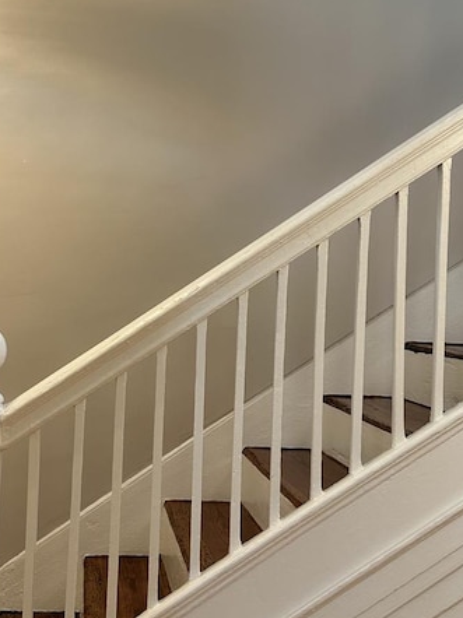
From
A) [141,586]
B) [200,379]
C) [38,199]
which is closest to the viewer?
[200,379]

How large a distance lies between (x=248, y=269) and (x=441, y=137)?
0.55 m

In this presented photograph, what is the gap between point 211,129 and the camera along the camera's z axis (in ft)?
9.56

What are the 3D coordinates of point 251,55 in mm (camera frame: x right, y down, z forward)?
(64, -863, 2930)

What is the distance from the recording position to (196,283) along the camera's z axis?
1932 mm

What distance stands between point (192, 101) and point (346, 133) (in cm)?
54

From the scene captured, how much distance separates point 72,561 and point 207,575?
31 cm

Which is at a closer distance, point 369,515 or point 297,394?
point 369,515

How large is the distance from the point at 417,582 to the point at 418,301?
1.27 metres

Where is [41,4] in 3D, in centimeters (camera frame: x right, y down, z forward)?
(-64, -101, 284)

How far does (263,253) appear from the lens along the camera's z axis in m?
1.95

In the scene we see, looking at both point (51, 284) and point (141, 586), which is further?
point (51, 284)

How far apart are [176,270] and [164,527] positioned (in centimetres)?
85

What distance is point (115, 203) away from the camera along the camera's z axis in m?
2.87

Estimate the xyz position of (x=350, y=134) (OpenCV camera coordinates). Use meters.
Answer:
(0.41, -0.60, 2.97)

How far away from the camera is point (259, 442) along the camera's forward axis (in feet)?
9.45

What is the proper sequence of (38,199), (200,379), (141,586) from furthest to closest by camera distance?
1. (38,199)
2. (141,586)
3. (200,379)

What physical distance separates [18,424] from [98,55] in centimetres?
151

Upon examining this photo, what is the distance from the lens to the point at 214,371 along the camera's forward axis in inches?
114

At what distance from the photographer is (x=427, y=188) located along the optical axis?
3.01 meters

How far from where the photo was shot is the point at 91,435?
2.83 meters

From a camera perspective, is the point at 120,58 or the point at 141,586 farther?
the point at 120,58

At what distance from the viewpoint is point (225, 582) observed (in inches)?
75.3
